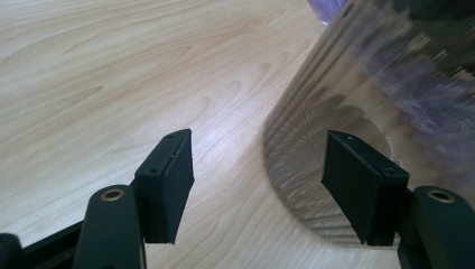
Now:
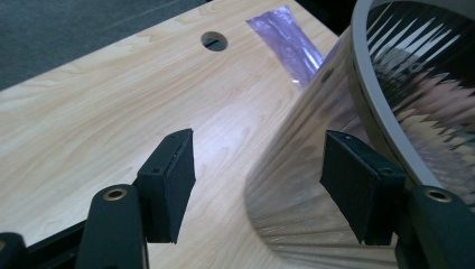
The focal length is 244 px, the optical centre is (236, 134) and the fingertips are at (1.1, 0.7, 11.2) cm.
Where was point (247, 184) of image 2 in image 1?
[265, 132]
